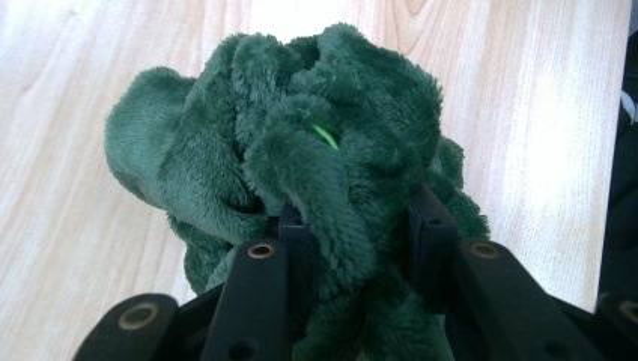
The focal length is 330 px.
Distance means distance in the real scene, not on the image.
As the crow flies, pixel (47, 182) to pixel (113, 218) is 47 mm.
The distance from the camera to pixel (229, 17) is 205 mm.
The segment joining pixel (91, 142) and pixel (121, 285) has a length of 87 mm.
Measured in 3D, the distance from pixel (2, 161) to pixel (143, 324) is 217 mm.
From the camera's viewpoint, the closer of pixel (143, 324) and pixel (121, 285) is pixel (143, 324).
